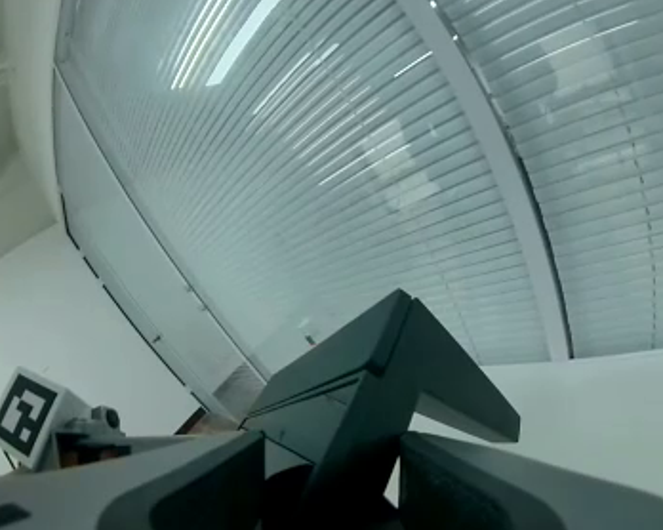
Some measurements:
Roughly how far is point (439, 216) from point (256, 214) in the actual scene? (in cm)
43.3
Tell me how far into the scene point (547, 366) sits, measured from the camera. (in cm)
41.8
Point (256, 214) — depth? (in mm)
697
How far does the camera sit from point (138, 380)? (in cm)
245.4
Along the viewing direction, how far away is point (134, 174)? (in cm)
92.4
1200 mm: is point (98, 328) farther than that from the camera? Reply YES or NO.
YES.
